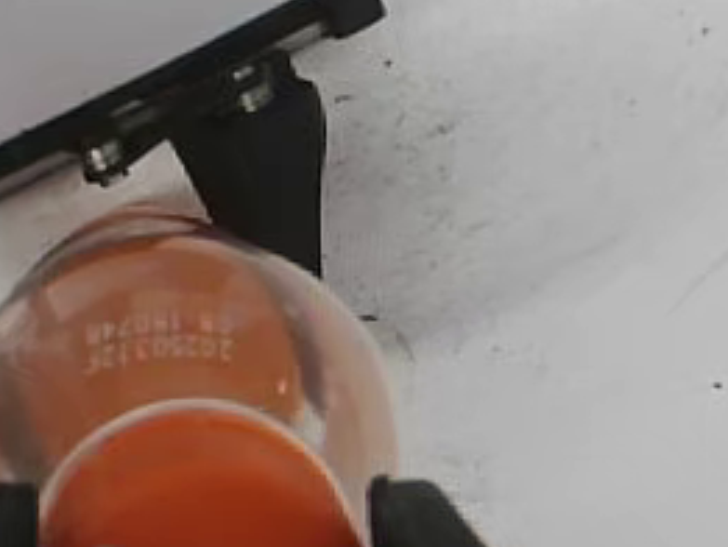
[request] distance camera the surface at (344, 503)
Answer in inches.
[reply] ~4.5 in
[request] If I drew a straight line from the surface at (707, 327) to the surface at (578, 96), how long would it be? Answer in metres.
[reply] ~0.068 m
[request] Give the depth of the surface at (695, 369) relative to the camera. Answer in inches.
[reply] ~14.2 in
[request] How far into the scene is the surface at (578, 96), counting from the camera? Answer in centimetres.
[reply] ~35.1 cm
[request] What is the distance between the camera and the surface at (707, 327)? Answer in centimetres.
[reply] ~36.1 cm
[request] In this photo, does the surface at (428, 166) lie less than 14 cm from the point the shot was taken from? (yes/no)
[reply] no
